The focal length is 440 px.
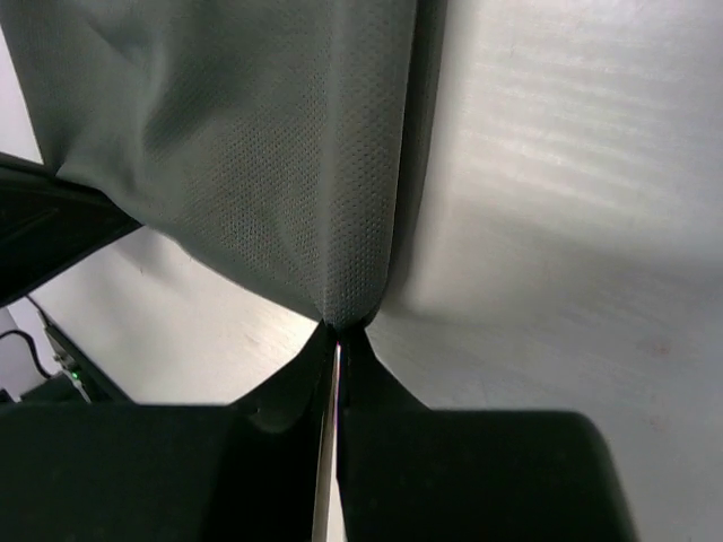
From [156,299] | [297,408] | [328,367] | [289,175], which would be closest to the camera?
[297,408]

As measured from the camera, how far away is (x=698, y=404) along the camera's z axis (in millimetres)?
96

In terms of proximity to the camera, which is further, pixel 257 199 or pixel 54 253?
pixel 54 253

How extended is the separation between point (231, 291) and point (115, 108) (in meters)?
0.092

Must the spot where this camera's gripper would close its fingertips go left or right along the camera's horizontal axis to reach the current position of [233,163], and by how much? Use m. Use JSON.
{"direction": "left", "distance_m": 0.038}

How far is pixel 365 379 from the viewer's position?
0.090m

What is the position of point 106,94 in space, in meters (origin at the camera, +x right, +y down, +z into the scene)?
(-0.108, -0.078, 0.185)

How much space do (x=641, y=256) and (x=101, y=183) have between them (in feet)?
0.673

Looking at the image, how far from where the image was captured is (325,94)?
4.72 inches

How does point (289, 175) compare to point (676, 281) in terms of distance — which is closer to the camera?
point (676, 281)

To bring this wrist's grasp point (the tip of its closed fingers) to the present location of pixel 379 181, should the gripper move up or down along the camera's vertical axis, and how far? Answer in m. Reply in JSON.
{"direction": "up", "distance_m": 0.042}

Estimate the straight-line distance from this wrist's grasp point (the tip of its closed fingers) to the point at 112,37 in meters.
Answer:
0.144

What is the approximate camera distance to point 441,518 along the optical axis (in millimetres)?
29

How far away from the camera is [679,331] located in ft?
0.301

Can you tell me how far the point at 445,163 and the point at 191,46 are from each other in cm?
9.4

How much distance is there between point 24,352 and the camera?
0.491m

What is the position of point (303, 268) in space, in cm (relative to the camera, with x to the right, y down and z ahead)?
(-2.0, -0.3, 14.8)

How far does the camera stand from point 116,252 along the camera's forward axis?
0.934ft

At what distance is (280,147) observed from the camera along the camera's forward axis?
0.139m

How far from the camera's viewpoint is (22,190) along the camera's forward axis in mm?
181

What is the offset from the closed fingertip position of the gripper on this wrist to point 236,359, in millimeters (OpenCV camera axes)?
(-61, 27, 88)

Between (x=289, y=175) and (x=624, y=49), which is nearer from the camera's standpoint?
(x=624, y=49)

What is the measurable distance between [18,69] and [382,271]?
0.614 ft

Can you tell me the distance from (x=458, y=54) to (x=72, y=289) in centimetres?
42.5

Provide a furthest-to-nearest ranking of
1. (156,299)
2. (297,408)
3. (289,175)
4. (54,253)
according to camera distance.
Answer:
1. (156,299)
2. (54,253)
3. (289,175)
4. (297,408)

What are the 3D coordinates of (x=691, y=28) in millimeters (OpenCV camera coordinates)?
(53, -40, 71)

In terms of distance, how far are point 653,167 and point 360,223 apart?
0.068 m
